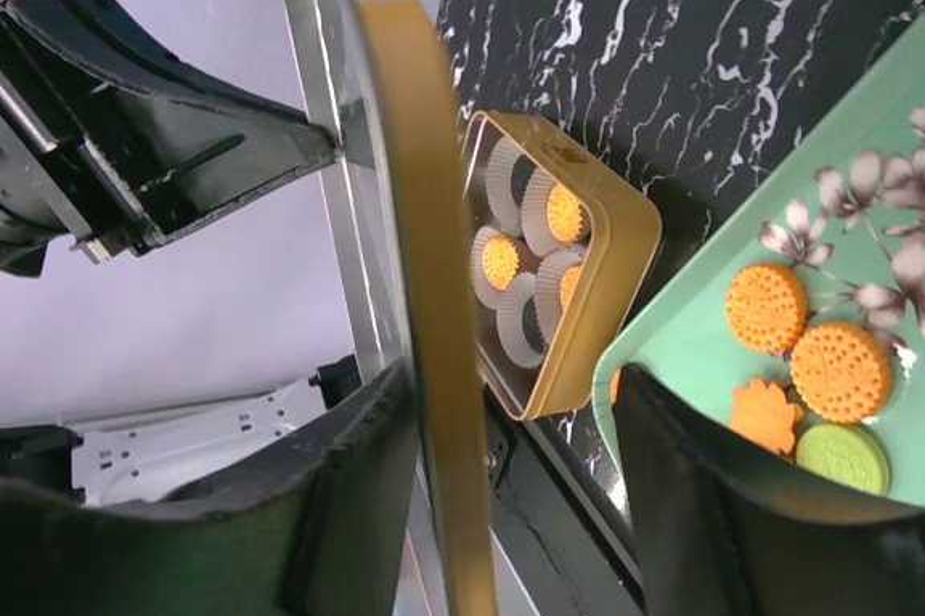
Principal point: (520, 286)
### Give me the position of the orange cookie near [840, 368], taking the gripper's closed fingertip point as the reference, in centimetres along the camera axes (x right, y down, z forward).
(15.4, 2.0, 14.7)

